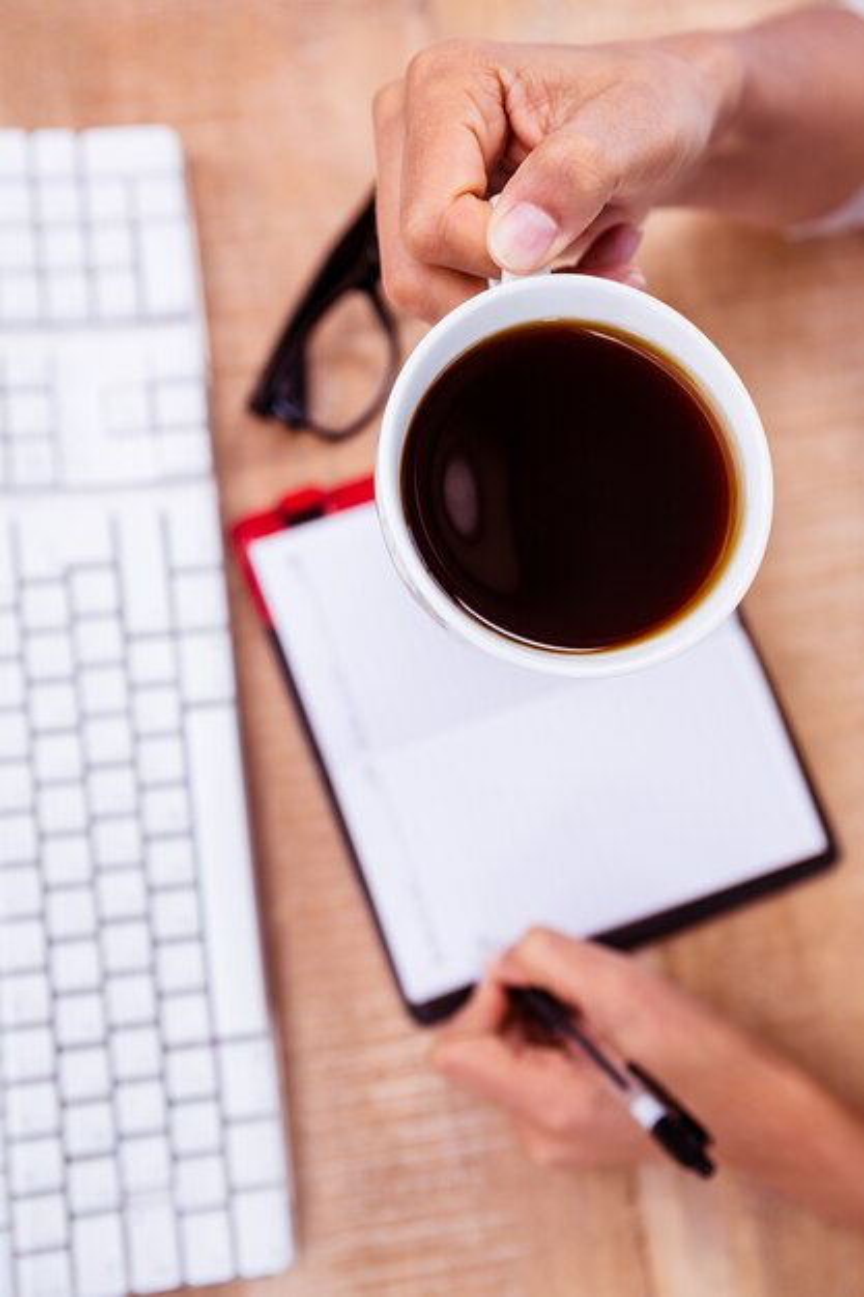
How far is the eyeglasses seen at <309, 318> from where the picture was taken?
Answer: 657 mm
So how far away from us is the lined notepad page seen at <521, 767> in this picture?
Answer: 655 mm
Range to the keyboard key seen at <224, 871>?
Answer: 626 mm
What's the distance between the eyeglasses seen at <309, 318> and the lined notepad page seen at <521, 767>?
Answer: 168 mm
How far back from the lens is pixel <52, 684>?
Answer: 624 mm
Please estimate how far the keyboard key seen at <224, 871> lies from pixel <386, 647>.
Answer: 93 mm
